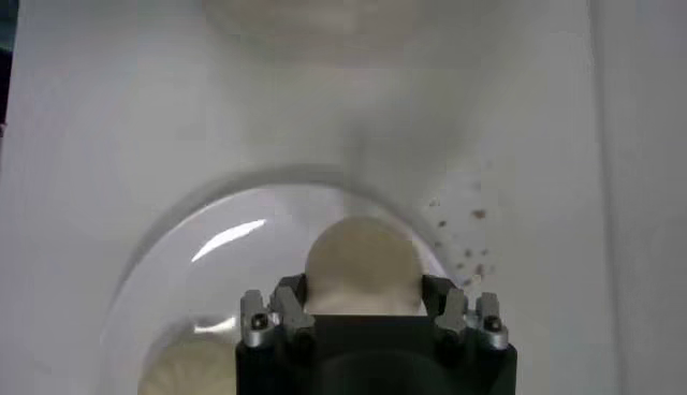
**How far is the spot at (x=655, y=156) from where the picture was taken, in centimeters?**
approximately 36.2cm

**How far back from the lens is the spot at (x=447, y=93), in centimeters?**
approximately 37.7cm

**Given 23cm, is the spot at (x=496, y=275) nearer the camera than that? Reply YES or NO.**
NO

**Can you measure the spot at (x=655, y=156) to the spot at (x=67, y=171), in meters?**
approximately 0.570m

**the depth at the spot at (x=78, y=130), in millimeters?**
approximately 323mm

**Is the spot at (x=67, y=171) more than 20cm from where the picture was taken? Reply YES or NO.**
YES

